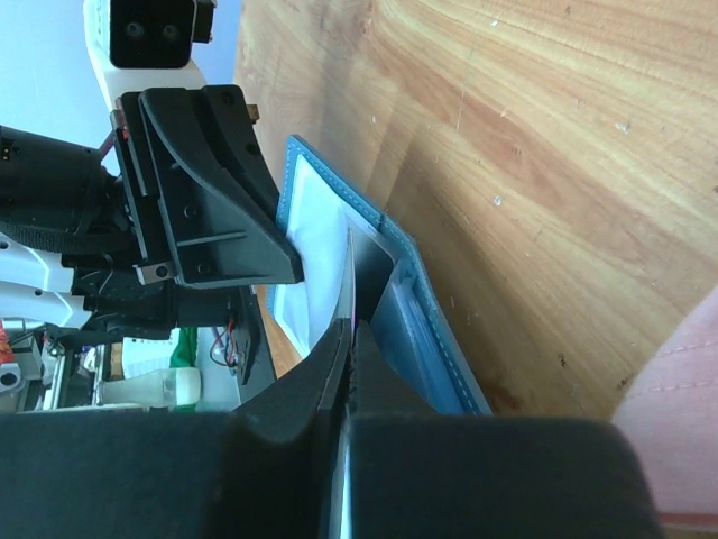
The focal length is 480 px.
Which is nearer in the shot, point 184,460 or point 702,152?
point 184,460

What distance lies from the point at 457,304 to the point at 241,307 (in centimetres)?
35.7

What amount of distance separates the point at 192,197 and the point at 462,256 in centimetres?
13.9

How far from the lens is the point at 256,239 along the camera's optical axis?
0.216m

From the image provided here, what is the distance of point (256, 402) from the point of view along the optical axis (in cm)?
8.5

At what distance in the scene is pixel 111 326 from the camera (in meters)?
0.447

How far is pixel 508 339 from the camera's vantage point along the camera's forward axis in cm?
14.2

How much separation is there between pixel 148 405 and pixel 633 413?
897 millimetres

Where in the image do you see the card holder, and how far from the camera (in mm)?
(438, 347), 139 mm

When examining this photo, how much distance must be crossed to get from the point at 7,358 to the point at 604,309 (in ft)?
3.504

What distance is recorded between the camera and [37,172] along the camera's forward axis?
27.8 centimetres

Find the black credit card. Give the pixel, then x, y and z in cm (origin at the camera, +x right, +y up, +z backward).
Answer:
[370, 265], at (0.4, 0.1, -15.7)

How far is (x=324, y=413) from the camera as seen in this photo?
0.259ft

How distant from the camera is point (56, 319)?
426 mm

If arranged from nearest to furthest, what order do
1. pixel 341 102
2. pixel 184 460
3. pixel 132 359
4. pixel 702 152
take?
1. pixel 184 460
2. pixel 702 152
3. pixel 341 102
4. pixel 132 359

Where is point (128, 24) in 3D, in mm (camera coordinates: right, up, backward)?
(-113, 120, -237)

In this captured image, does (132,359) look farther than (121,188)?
Yes

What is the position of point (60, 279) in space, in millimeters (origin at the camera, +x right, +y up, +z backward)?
(-214, -7, -349)

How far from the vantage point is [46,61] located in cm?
60.5
